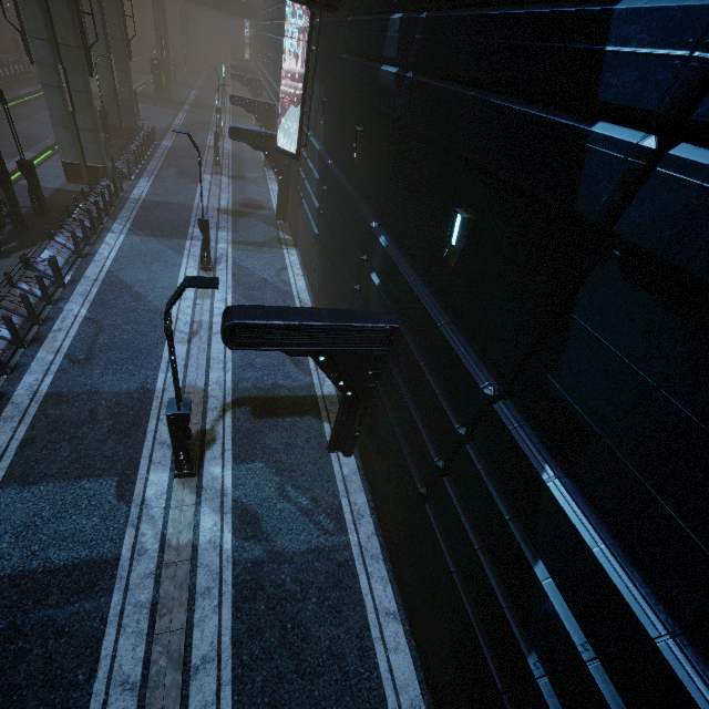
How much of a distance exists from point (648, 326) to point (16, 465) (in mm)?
12393

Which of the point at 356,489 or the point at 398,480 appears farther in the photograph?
the point at 356,489

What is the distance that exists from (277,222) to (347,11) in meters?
12.9

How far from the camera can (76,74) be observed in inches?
709

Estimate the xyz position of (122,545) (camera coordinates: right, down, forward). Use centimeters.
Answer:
(-507, 418, 775)

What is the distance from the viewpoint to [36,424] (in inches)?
369

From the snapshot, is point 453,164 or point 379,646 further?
point 379,646

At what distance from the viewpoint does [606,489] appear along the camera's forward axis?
12.0 feet

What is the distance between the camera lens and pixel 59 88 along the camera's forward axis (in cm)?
1816

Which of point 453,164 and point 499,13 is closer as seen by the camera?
point 499,13

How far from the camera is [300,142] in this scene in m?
17.2

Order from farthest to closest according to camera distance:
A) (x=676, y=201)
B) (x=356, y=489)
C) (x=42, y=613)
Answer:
(x=356, y=489) > (x=42, y=613) > (x=676, y=201)

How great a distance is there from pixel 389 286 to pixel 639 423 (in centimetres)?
565

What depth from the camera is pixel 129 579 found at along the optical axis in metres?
7.32

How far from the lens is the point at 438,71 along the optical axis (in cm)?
636

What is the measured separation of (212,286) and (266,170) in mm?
30183

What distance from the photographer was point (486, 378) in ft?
17.2

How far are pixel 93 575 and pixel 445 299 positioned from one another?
29.3 feet

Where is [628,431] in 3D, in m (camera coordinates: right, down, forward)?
(2.67, 0.75, 3.46)

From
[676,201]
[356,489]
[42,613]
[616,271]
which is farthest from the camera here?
[356,489]

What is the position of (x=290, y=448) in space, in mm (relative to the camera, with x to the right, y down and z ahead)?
(-1888, 2775, 10508)

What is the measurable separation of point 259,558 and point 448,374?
6.12 meters

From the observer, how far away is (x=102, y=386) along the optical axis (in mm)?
10734
